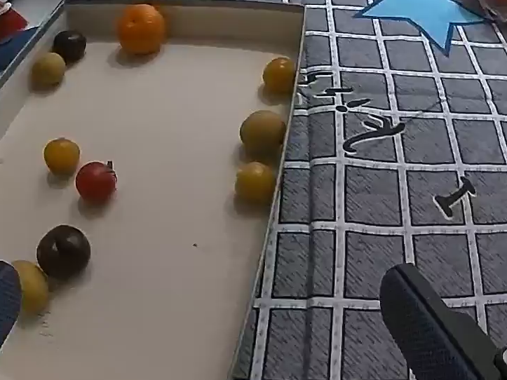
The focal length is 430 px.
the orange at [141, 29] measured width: 4 cm
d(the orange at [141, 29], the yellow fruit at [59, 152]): 12 cm
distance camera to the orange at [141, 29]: 32 cm
